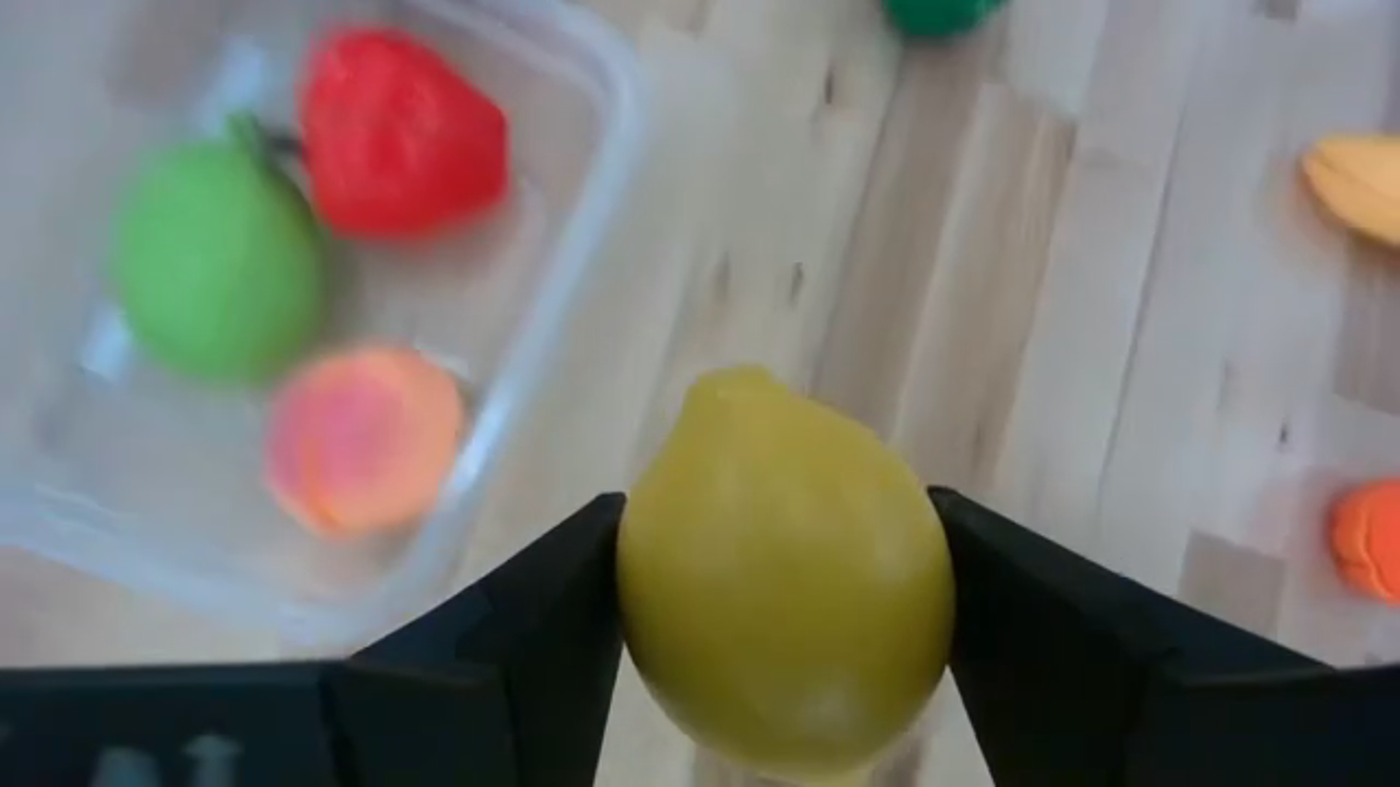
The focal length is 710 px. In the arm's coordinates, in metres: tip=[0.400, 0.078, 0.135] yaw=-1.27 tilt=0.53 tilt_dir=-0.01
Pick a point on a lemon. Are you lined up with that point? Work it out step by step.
Lemon: at (782, 573)
Where the gripper would land: (771, 524)
Gap right in the image: about -0.008 m
Gap up in the image: about -0.005 m
Image right, in the arm's axes = (cos(yaw), sin(yaw)) = (cos(-1.27), sin(-1.27)) = (0.296, -0.955)
Image up, in the arm's axes = (-sin(yaw), cos(yaw)) = (0.955, 0.296)
Move = gap right * image right + gap up * image up = -0.008 * (0.296, -0.955) + (-0.005) * (0.955, 0.296) = (-0.007, 0.006) m
New position = tip + move = (0.400, 0.078) + (-0.007, 0.006) = (0.393, 0.084) m
Length of the move = sqrt((-0.007)^2 + 0.006^2) = 0.009 m
Lined up (within 0.02 m)? 0.009 < 0.02, so yes
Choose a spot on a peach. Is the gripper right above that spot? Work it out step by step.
Peach: at (364, 438)
Where the gripper would land: (771, 524)
Gap right in the image: about -0.087 m
Gap up in the image: about 0.021 m
Image right, in the arm's axes = (cos(yaw), sin(yaw)) = (cos(-1.27), sin(-1.27)) = (0.296, -0.955)
Image up, in the arm's axes = (-sin(yaw), cos(yaw)) = (0.955, 0.296)
Move = gap right * image right + gap up * image up = -0.087 * (0.296, -0.955) + 0.021 * (0.955, 0.296) = (-0.006, 0.089) m
New position = tip + move = (0.400, 0.078) + (-0.006, 0.089) = (0.394, 0.167) m
Length of the move = sqrt((-0.006)^2 + 0.089^2) = 0.089 m
Lined up (within 0.02 m)? 0.089 >= 0.02, so no
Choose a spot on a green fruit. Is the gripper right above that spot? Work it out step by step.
Green fruit: at (215, 254)
Where the gripper would land: (771, 524)
Gap right in the image: about -0.125 m
Gap up in the image: about 0.068 m
Image right, in the arm's axes = (cos(yaw), sin(yaw)) = (cos(-1.27), sin(-1.27)) = (0.296, -0.955)
Image up, in the arm's axes = (-sin(yaw), cos(yaw)) = (0.955, 0.296)
Move = gap right * image right + gap up * image up = -0.125 * (0.296, -0.955) + 0.068 * (0.955, 0.296) = (0.028, 0.140) m
New position = tip + move = (0.400, 0.078) + (0.028, 0.140) = (0.428, 0.218) m
Length of the move = sqrt(0.028^2 + 0.140^2) = 0.143 m
Lined up (within 0.02 m)? 0.143 >= 0.02, so no
